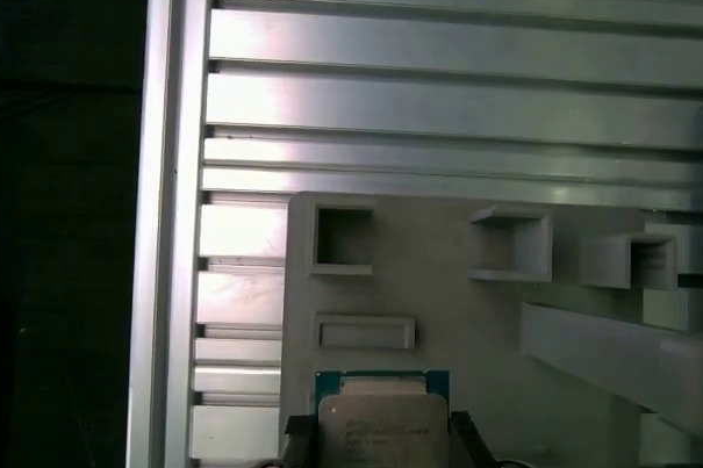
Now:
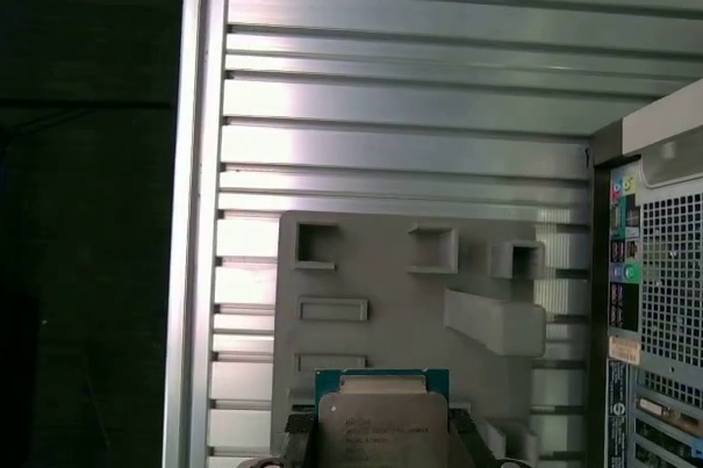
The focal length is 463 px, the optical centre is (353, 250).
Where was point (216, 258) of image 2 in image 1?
[199, 259]
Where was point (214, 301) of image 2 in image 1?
[196, 320]
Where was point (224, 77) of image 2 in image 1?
[211, 5]
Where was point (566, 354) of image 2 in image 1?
hidden
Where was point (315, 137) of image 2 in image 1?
[337, 90]
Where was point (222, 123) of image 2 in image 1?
[207, 70]
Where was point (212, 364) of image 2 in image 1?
[192, 408]
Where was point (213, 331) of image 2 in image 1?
[194, 362]
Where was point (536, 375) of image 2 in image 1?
[646, 422]
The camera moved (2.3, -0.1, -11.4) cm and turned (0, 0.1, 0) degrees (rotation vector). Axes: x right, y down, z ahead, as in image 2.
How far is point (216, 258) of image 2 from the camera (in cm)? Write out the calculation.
Match in image 1: (199, 259)
Lens distortion: small
With the camera's turn undone = (199, 259) rotated by (0, -0.1, 0) degrees = (198, 259)
Disparity in x = 198 - 216 = -18 px
Pixels from centre = 198 - 353 = -155 px
Depth = (focal length * move right - pixels from centre * move ahead) / disparity = (463 * 2.3 - (-155) * (-11.4)) / (-18) = (1064.9 - 1767) / (-18) = -702.1 / (-18) = 39.0 cm
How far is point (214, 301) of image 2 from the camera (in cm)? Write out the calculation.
Match in image 1: (196, 320)
Lens distortion: small
With the camera's turn undone = (196, 320) rotated by (0, -0.1, 0) degrees = (195, 320)
Disparity in x = 195 - 214 = -19 px
Pixels from centre = 195 - 353 = -158 px
Depth = (focal length * move right - pixels from centre * move ahead) / disparity = (463 * 2.3 - (-158) * (-11.4)) / (-19) = (1064.9 - 1801.2) / (-19) = -736.3 / (-19) = 38.8 cm
